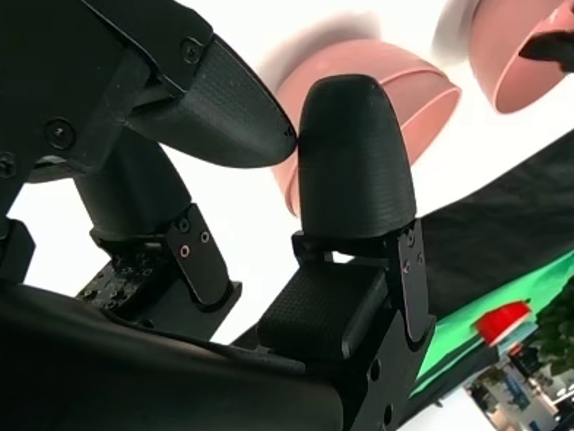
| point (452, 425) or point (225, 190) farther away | point (452, 425) |
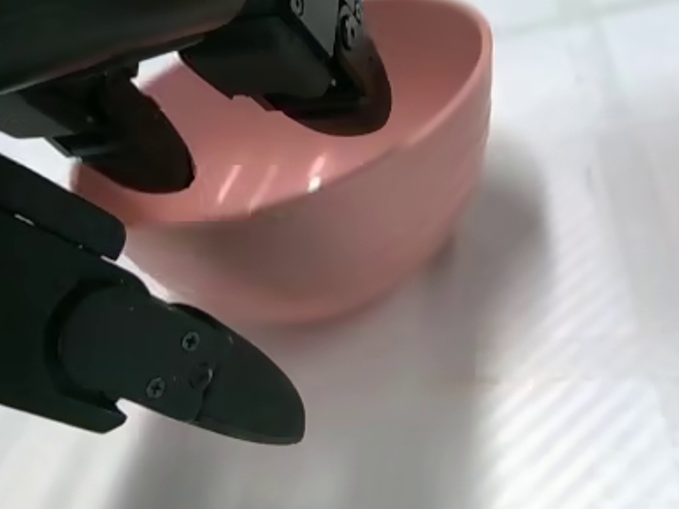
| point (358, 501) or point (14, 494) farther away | point (14, 494) |
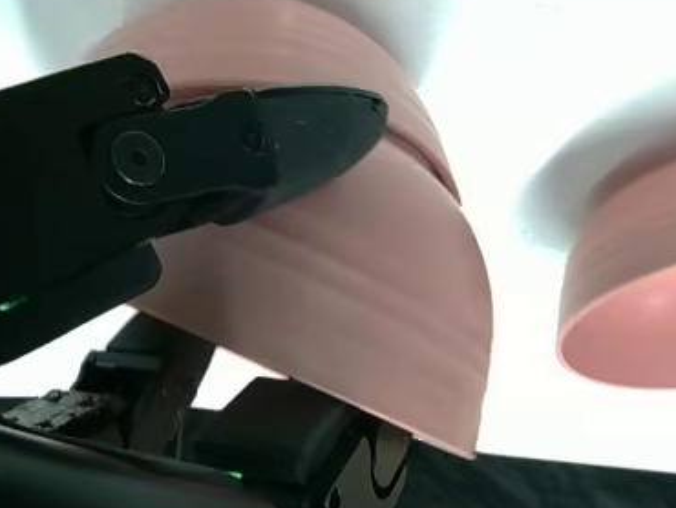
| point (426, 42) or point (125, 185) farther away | point (426, 42) |
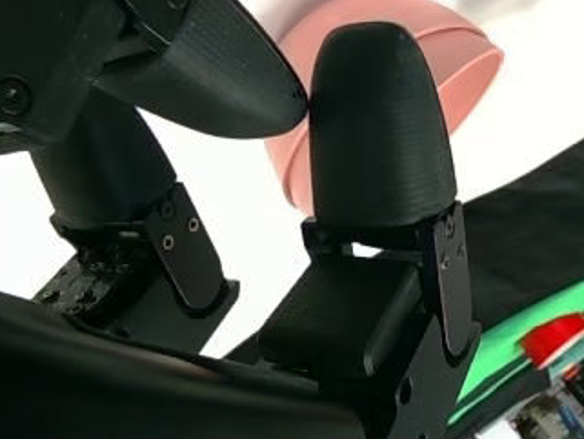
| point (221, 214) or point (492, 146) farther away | point (492, 146) |
